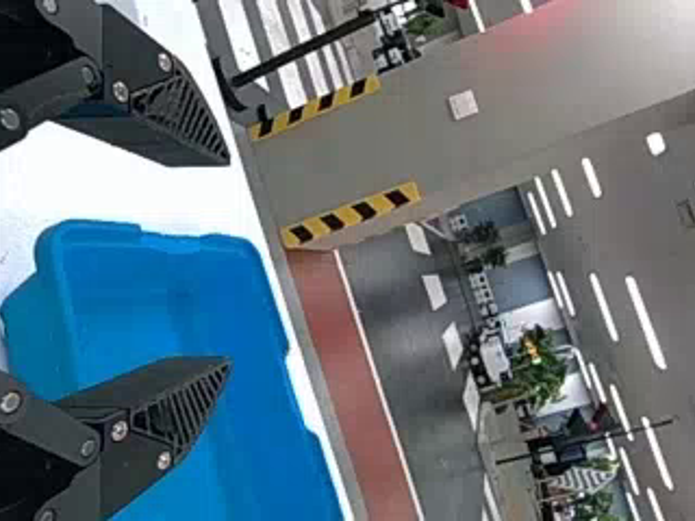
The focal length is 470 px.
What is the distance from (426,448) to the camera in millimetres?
4135

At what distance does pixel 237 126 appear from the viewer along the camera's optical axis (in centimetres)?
265.6

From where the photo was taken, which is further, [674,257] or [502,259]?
[502,259]

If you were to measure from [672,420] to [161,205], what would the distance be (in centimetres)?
765.1

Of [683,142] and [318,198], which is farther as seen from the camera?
[683,142]

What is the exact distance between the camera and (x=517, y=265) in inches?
426.83

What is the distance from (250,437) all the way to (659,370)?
291.85 inches

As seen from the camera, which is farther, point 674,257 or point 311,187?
point 674,257

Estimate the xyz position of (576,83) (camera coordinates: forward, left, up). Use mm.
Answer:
(2183, -1112, 861)

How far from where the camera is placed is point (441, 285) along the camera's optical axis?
8998 mm

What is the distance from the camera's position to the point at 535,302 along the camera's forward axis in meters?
10.677

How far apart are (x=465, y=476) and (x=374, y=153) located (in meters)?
4.202

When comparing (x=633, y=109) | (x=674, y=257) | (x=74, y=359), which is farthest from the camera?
(x=674, y=257)

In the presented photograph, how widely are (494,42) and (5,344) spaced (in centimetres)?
251.7

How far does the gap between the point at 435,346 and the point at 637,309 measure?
9.239ft

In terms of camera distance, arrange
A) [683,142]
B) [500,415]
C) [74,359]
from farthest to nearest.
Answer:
[500,415], [683,142], [74,359]

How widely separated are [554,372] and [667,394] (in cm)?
293.6

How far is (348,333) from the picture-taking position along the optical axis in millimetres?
3268

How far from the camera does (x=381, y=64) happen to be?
816.9 centimetres

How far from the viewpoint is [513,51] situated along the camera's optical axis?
228.9 centimetres

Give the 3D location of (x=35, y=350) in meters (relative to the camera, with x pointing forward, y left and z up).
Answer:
(0.285, 0.177, -0.052)

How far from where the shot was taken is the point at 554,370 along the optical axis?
9.062 m

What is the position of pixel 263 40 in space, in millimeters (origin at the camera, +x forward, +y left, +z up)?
(3609, 621, 1667)
